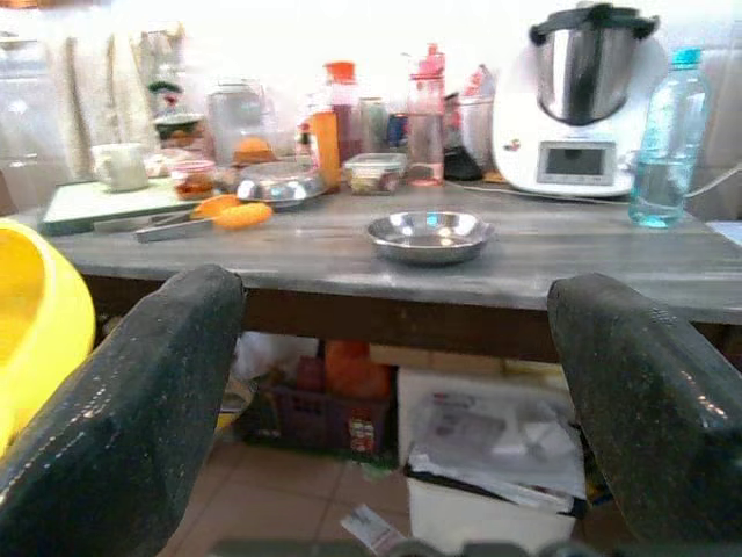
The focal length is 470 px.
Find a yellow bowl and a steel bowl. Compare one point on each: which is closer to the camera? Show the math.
Yellow bowl: at (48, 313), depth ≈ 19.0 cm
Steel bowl: at (279, 185), depth ≈ 79.0 cm
Depths: 19.0 < 79.0
Answer: yellow bowl
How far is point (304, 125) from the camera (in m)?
0.990
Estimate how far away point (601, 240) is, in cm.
59.5
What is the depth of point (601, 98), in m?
0.795
